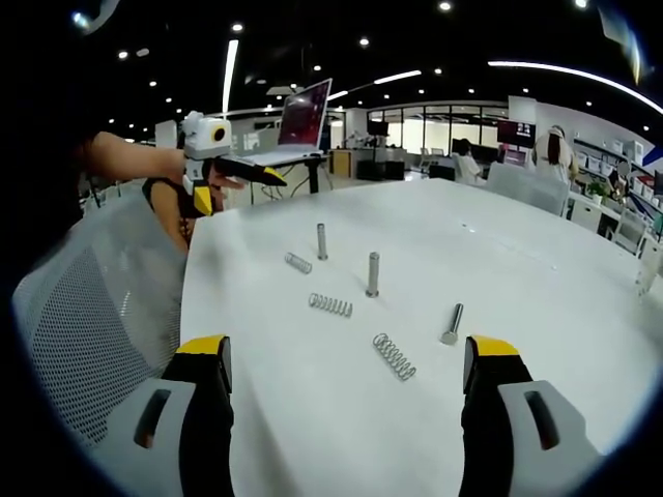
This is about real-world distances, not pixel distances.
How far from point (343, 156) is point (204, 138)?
5.300m

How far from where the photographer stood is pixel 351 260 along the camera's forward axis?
0.347 m

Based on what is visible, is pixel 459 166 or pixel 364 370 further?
pixel 459 166

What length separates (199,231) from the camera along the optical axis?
481mm

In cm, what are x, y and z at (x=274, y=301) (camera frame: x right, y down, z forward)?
(-8.4, 7.3, 25.7)

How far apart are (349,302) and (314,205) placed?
43.5 cm

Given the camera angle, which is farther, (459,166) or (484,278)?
(459,166)

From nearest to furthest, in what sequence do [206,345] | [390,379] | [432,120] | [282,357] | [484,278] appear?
[206,345] < [390,379] < [282,357] < [484,278] < [432,120]

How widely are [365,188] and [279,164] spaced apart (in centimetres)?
38.0

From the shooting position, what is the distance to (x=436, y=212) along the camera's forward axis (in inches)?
22.40

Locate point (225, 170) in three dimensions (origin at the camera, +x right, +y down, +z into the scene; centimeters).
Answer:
(-20.4, -12.8, 33.2)

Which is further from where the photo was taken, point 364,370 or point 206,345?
point 364,370

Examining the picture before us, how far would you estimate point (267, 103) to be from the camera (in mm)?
4755

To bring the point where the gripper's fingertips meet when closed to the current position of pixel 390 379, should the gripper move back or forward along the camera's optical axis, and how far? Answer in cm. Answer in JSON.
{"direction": "forward", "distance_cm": 3.4}

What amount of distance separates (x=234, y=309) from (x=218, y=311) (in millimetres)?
23

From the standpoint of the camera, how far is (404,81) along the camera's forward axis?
13.632 ft

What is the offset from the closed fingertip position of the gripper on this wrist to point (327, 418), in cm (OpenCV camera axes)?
(-1.4, 7.2, 0.2)

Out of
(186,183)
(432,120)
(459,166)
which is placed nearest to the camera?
(186,183)

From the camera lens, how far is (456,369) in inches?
6.22

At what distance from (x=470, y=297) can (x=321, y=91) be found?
67.3cm

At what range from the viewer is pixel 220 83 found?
338.3 cm

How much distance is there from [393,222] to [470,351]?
0.445m

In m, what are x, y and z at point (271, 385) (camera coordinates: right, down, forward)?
(-0.060, 0.123, 0.153)

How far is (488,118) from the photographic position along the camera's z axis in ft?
12.686

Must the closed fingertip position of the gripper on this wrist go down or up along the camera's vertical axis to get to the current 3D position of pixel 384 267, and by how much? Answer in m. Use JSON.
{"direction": "up", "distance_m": 0.025}

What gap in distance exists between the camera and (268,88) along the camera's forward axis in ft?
13.719

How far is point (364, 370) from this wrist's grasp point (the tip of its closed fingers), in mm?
69
